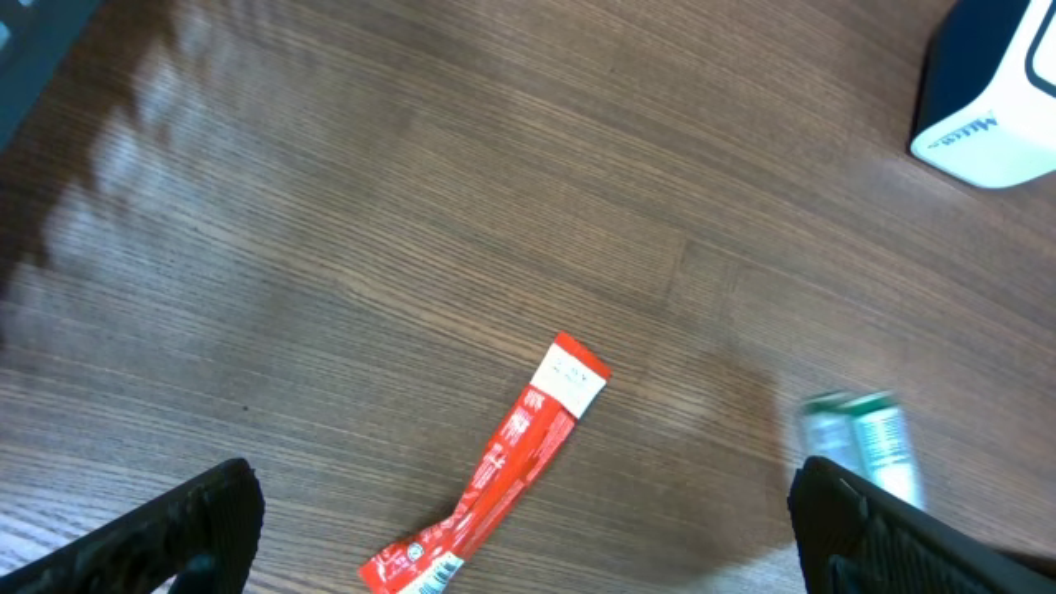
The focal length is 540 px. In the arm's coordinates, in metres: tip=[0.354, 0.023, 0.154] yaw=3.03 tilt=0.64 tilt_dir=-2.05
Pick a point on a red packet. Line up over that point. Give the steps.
Red packet: at (413, 568)
Spot straight below the gripper: (435, 414)
Offset right in the picture ≈ -0.008 m
Offset up in the picture ≈ -0.067 m
Picture right, in the arm's axes = (cos(yaw), sin(yaw)) = (cos(3.03), sin(3.03)) = (-0.994, 0.111)
Picture up, in the arm's axes = (-sin(yaw), cos(yaw)) = (-0.111, -0.994)
Move = offset right * picture right + offset up * picture up = -0.008 * (-0.994, 0.111) + (-0.067) * (-0.111, -0.994) = (0.015, 0.066) m
Target = tip + move = (0.354, 0.023) + (0.015, 0.066) = (0.369, 0.089) m
Distance to move = sqrt(0.015^2 + 0.066^2) = 0.068 m
Lined up to begin with (within 0.02 m)? 0.068 >= 0.02, so no
